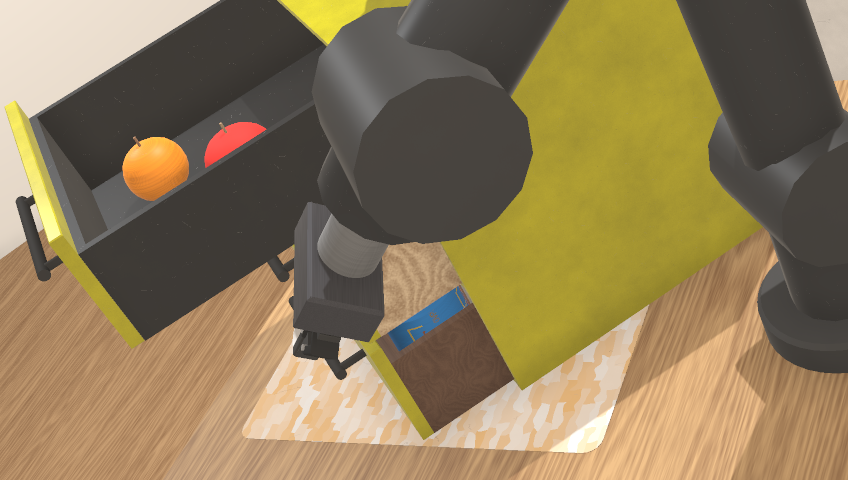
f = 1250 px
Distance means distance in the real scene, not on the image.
point column 546, row 352 to point column 66, row 301 straight line ... 259.2 centimeters
point column 412, row 361–point column 469, row 57 distance ... 44.1 centimeters
point-to-point distance point column 514, row 239–point column 169, row 143 ... 32.6 centimeters
depth order point column 469, row 57 vs point column 412, row 361 - farther ... point column 412, row 361
camera range to point column 66, row 301 ... 349.4 centimeters
